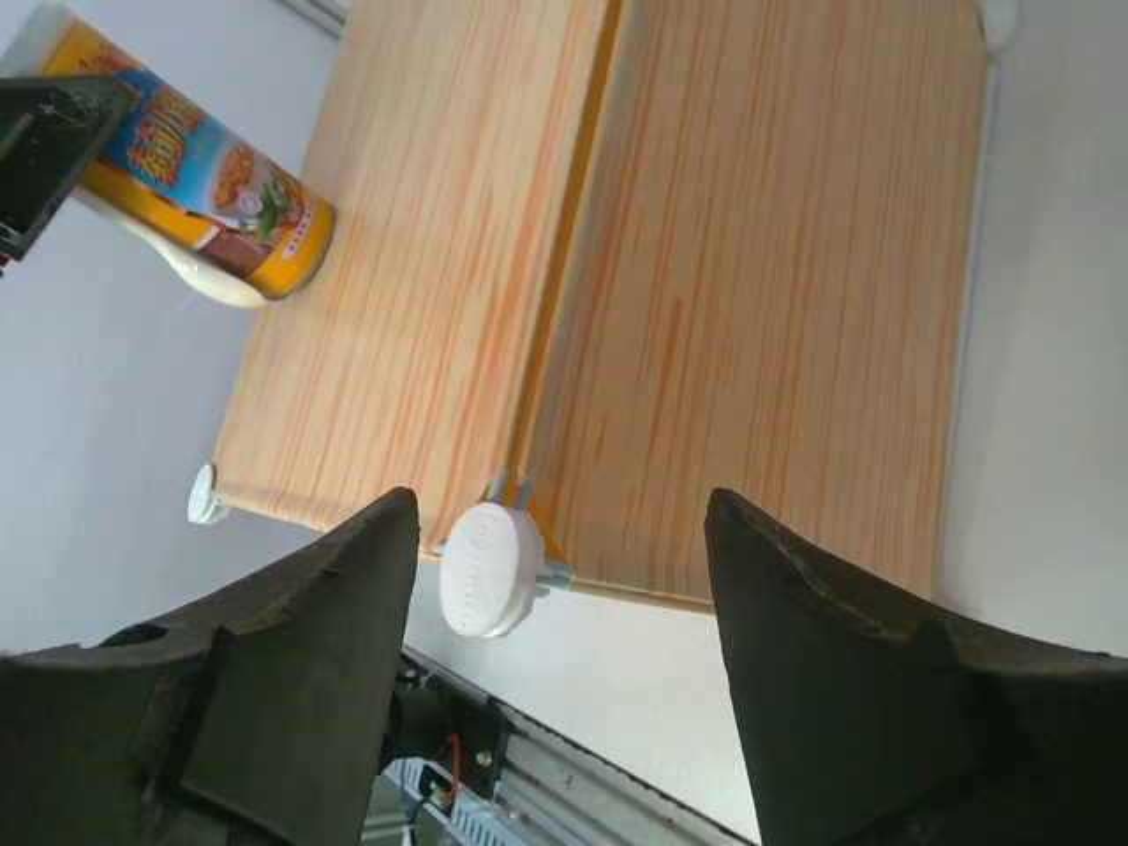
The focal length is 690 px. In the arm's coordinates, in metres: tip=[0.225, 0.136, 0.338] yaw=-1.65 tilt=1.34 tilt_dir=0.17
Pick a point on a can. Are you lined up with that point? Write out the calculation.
Can: pixel (173, 168)
Going straight down, the gripper lands at: (1009, 597)
Gap right in the picture ≈ -0.197 m
Gap up in the picture ≈ 0.176 m
Picture right, in the arm's axes = (cos(yaw), sin(yaw)) = (cos(-1.65), sin(-1.65)) = (-0.079, -0.997)
Picture up, in the arm's axes = (-sin(yaw), cos(yaw)) = (0.997, -0.079)
Move = gap right × picture right + gap up × picture up = -0.197 × (-0.079, -0.997) + 0.176 × (0.997, -0.079) = (0.191, 0.183) m
Target = tip + move = (0.225, 0.136) + (0.191, 0.183) = (0.416, 0.319) m
Length of the move = √(0.191² + 0.183²) = 0.265 m
Lined up (within 0.02 m)? 0.265 ≥ 0.02, so no
